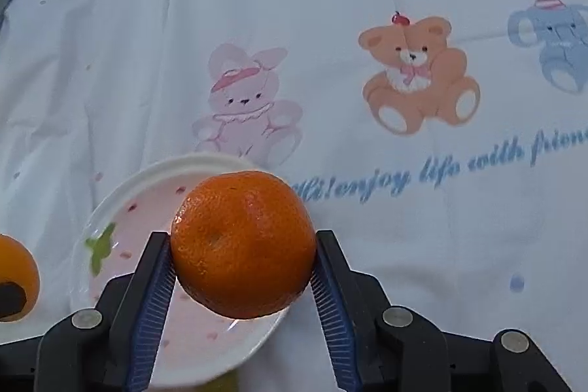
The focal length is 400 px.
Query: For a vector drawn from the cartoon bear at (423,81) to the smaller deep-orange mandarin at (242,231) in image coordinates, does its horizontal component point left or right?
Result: Left.
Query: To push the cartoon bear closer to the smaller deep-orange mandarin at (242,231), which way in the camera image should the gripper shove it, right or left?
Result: Left.
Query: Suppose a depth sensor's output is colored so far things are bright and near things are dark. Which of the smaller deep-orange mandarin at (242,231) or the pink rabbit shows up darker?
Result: The smaller deep-orange mandarin.
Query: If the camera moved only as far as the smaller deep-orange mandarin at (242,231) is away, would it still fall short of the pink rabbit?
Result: Yes.
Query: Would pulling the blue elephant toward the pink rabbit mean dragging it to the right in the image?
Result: No.
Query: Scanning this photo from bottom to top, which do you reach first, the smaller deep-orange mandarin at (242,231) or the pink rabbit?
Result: The smaller deep-orange mandarin.
